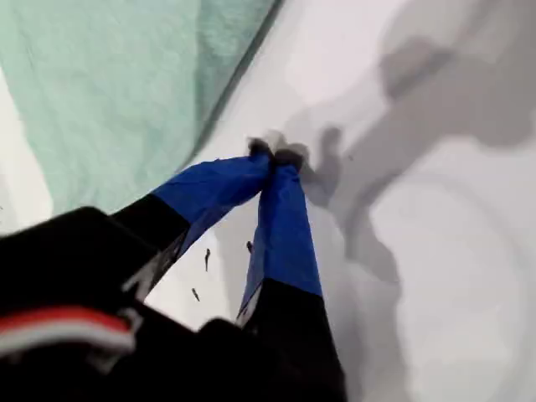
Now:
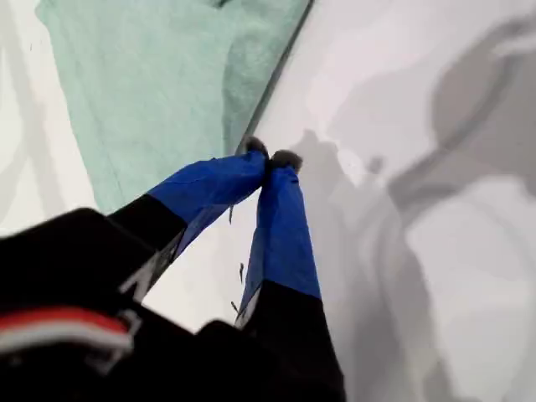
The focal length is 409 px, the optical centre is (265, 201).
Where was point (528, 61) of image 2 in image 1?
out of view
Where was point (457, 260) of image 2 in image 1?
[462, 330]
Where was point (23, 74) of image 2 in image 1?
out of view
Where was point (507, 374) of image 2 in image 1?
out of view
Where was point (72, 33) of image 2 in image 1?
out of view
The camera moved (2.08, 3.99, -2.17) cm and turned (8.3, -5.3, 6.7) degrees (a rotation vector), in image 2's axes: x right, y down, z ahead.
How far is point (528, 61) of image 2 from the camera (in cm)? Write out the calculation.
Match in image 1: out of view, so can't triangulate
Depth by eye ≈ 15.5 cm
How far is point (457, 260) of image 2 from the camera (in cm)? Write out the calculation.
Match in image 1: (462, 330)
Lens distortion: small
Without the rotation = (462, 330) rotated by (-8.3, 5.3, -6.7) degrees = (543, 378)
Disparity in y = 378 − 260 = 118 px
Pixels from centre = 378 − 201 = 177 px
Depth = (focal length × move down − pixels from centre × move ahead) ÷ disparity = (409 × 3.99 − 177 × (-2.17)) ÷ 118 = (1631.91 − (-384.09)) ÷ 118 = 2016 ÷ 118 = 17.1 cm
